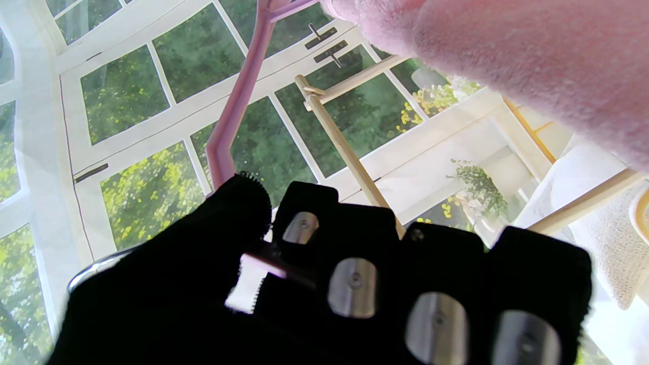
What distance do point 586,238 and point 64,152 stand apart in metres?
0.954

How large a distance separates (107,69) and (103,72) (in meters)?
0.010

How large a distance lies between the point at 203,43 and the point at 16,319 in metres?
0.588

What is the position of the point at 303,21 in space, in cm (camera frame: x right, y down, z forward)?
(-6.0, -34.1, 57.8)

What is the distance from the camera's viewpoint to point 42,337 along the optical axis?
41.4 cm

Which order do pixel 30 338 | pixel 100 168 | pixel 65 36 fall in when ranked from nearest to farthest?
pixel 30 338 → pixel 100 168 → pixel 65 36

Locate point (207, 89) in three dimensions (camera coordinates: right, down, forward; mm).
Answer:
(-252, -191, 559)

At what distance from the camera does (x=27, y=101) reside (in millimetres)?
592

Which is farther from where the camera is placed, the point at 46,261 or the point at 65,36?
the point at 65,36

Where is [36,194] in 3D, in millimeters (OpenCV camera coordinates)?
(-553, 21, 509)

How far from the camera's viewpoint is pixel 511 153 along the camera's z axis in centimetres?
48.4

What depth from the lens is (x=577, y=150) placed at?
0.472 metres

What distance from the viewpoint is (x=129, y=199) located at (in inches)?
19.20

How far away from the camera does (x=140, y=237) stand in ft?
1.508

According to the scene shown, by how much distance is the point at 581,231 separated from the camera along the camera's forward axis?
0.444 metres

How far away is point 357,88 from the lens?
1.706ft

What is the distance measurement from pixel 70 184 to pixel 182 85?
0.278m

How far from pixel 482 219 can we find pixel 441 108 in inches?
8.21

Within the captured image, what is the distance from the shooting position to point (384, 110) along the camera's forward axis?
50.6cm

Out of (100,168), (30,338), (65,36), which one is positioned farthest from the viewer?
(65,36)

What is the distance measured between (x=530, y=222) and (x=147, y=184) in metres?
0.663

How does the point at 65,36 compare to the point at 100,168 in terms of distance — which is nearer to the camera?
the point at 100,168

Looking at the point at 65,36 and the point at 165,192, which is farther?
the point at 65,36
